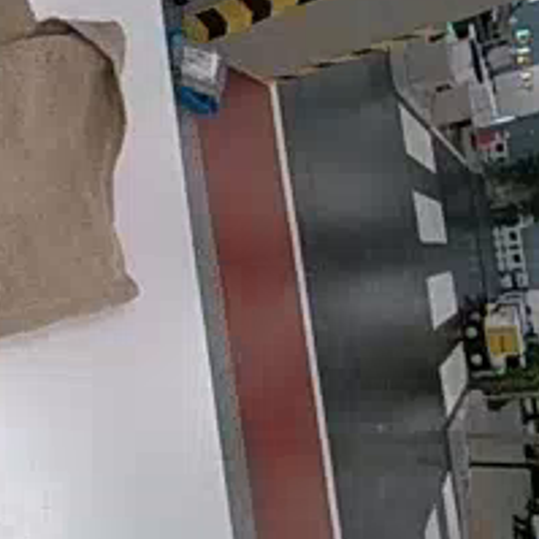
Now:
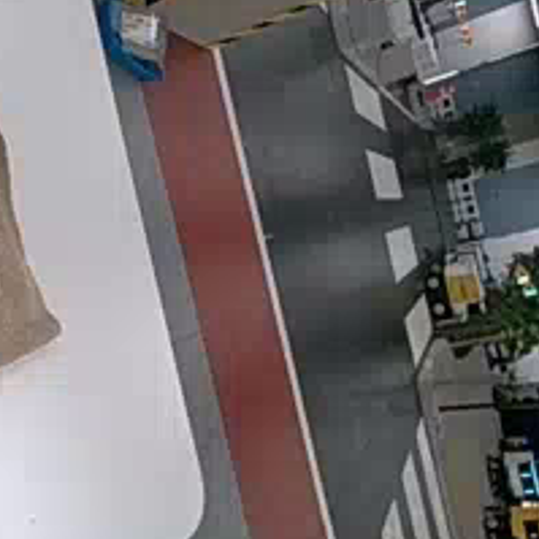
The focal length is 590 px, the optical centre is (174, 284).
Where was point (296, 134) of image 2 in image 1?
[345, 172]
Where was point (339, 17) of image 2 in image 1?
[398, 56]
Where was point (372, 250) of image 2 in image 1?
[411, 294]
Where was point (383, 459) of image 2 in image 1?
[405, 509]
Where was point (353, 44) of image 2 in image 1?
[409, 84]
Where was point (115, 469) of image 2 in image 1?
out of view
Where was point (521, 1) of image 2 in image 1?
out of view
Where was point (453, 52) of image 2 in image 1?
[511, 98]
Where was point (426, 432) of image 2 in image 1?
[453, 486]
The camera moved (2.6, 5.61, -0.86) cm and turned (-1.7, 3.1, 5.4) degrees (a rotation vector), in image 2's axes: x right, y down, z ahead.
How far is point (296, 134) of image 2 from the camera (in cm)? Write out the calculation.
Same point in image 1: (345, 172)
Lens distortion: small
Corrected for the turn = (345, 172) rotated by (1.7, -3.1, -5.4) degrees = (300, 141)
Parallax in y = 141 − 134 = 7 px, too small to triangulate
Estimated depth ≈ 416.7 cm
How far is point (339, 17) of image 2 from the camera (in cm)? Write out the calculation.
Same point in image 1: (398, 56)
Lens distortion: small
Corrected for the turn = (398, 56) rotated by (1.7, -3.1, -5.4) degrees = (342, 21)
Parallax in y = 21 − 17 = 4 px, too small to triangulate
Estimated depth ≈ 627.0 cm
